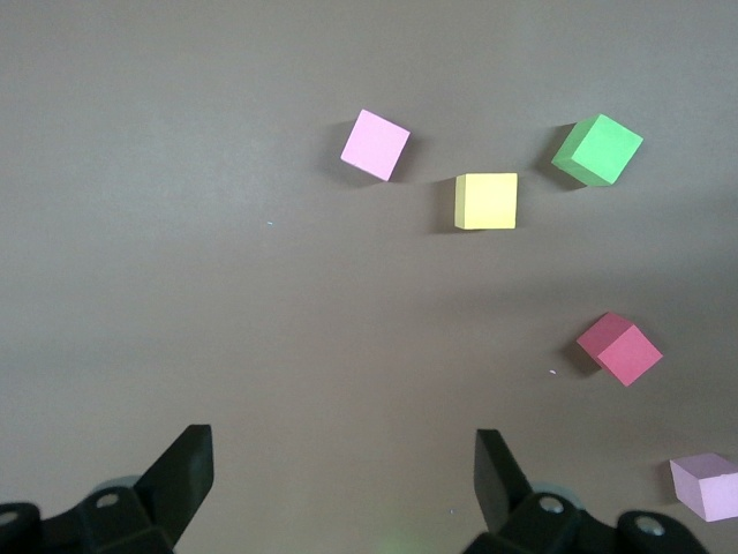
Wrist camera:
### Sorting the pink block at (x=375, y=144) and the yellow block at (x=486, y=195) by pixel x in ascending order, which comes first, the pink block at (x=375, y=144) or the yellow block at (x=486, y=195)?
the pink block

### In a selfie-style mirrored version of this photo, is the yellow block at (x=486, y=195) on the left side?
yes

